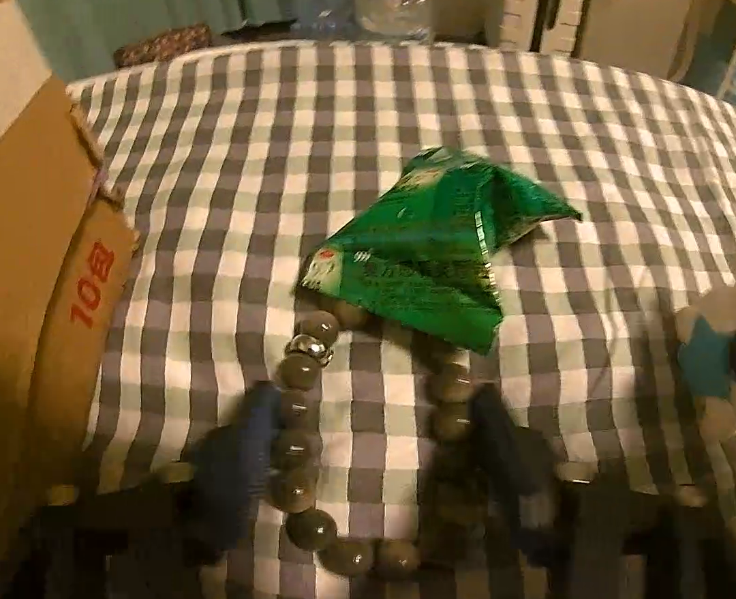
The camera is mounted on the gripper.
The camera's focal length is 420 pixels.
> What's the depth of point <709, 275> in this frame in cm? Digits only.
12.5
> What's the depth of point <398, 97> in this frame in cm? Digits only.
17.4
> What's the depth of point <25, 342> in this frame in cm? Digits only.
7.0
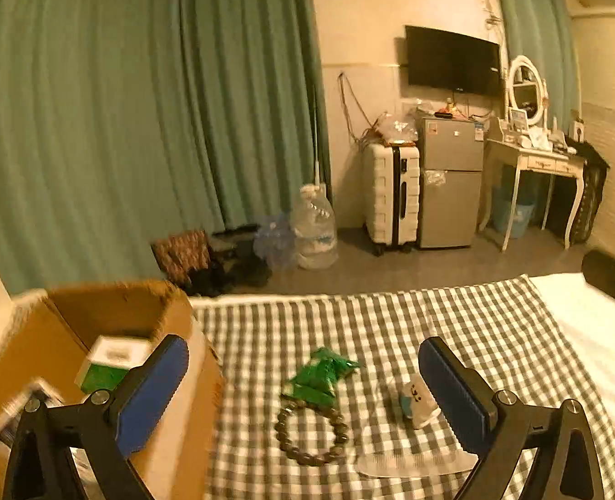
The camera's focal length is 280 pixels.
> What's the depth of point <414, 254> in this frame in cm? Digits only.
163.1
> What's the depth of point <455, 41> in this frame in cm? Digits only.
124.7
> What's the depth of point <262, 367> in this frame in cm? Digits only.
31.2
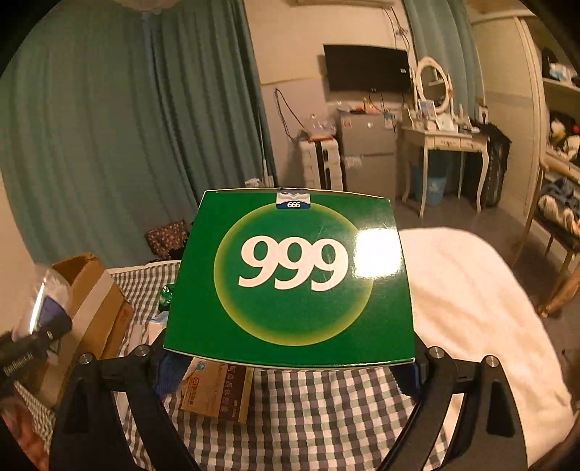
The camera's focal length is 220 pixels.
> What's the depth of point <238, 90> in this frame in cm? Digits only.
152.9
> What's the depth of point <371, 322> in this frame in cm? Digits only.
7.2
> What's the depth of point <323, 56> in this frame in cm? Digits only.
131.8
